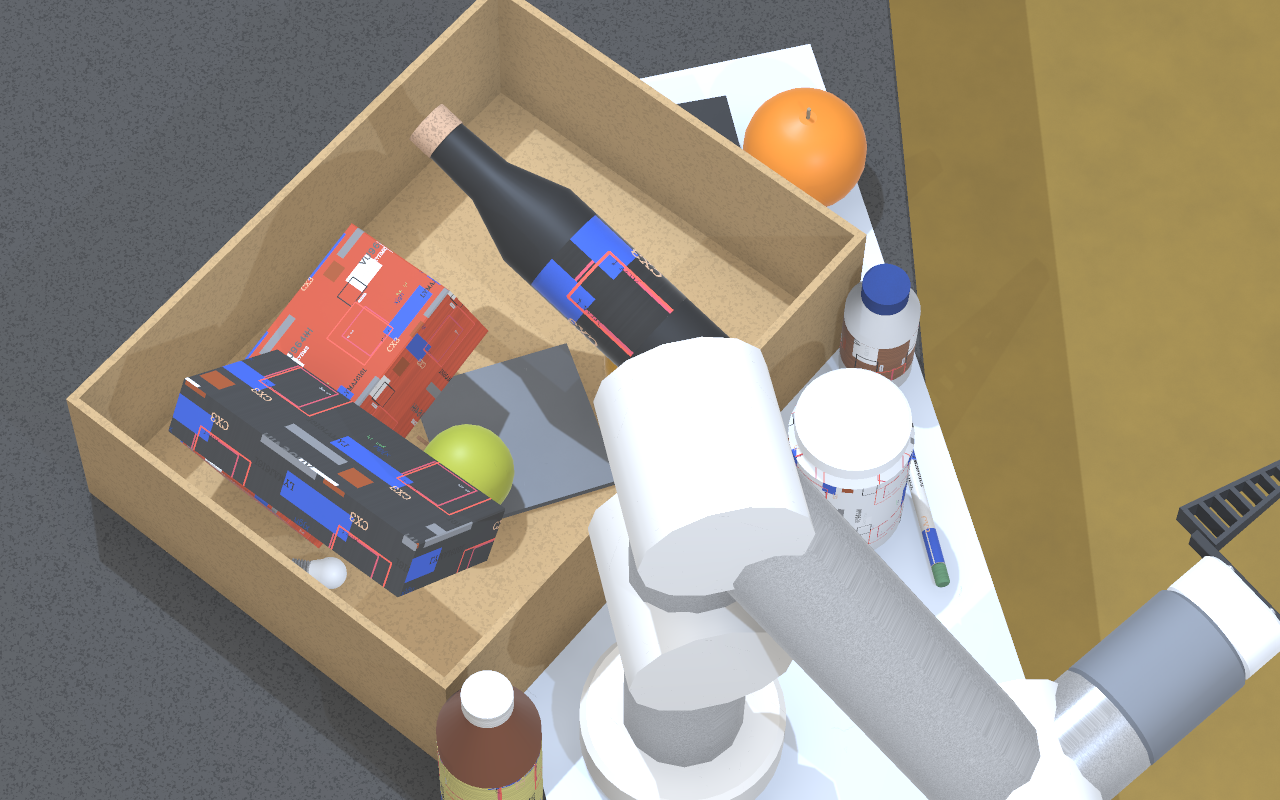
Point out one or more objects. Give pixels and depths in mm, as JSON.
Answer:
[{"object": "pen", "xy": [927, 525], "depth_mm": 2276}, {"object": "jar", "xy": [856, 447], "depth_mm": 2180}]

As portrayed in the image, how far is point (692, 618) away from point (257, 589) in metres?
0.34

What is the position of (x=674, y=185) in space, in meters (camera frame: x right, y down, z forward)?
(0.022, -0.139, 2.363)

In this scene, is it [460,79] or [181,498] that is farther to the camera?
[460,79]

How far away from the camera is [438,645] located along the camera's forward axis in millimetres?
2237

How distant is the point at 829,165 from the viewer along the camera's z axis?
2.34 metres

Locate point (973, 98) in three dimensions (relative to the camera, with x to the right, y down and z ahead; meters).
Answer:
(0.308, -0.278, 3.354)

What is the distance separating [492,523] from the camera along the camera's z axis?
2.13m

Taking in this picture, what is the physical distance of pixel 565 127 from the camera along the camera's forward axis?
2409mm

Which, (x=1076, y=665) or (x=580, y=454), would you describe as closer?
(x=1076, y=665)

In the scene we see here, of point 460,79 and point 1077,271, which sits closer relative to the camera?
point 460,79

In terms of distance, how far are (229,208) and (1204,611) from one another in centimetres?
71.5

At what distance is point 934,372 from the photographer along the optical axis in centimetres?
321.2

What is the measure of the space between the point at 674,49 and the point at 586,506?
0.36 metres

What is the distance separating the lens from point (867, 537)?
225.0cm

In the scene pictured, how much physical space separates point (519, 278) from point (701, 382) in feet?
1.64

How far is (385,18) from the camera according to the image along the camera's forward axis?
97.26 inches

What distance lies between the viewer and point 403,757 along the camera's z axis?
2206 mm
